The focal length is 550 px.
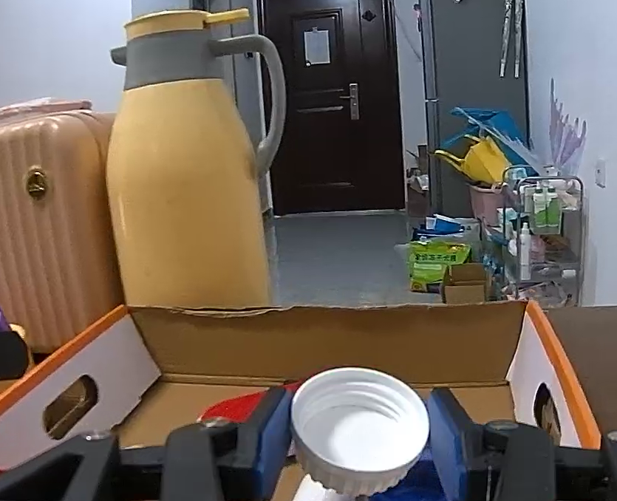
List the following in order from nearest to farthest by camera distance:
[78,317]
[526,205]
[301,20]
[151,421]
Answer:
[151,421] → [78,317] → [526,205] → [301,20]

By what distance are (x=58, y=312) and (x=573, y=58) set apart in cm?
198.6

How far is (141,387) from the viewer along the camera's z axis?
1.390ft

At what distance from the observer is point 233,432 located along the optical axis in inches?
4.03

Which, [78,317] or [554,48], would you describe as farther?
[554,48]

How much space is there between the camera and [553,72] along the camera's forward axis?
213.2 centimetres

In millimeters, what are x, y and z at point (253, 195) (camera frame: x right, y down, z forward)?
(-49, -49, 484)

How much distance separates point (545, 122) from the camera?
7.664 ft

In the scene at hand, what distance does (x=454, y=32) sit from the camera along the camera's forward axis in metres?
2.71

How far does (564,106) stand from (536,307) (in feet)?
6.47

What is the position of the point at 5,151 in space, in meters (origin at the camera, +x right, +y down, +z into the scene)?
(-0.283, -0.093, 0.450)

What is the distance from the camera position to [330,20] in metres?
4.34

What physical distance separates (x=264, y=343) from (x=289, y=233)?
12.751 ft

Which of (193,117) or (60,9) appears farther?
(60,9)

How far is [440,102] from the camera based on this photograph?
2821mm

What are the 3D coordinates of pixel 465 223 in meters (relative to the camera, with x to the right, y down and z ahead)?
(0.812, -0.143, 2.772)

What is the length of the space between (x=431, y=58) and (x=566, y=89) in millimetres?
977

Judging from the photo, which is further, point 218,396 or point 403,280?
point 403,280

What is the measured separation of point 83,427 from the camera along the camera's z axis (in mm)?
347

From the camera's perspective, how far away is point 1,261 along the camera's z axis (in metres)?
0.48

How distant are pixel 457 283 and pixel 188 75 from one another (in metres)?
1.86

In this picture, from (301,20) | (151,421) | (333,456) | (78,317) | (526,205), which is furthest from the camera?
(301,20)

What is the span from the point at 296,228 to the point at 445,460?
4.41 meters
